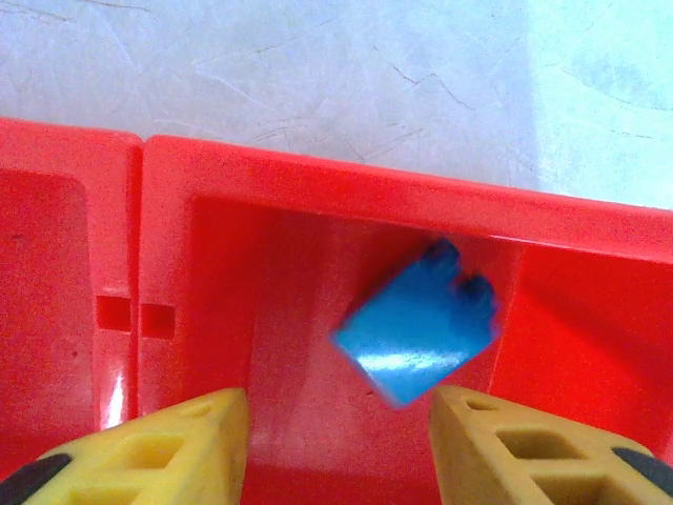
the blurred small blue plastic brick at (414, 322) camera range (cm) = 12.4
extra depth of point (425, 426) over point (277, 199) (cm) = 9.6
point (248, 103) depth from viewpoint (cm) = 14.7
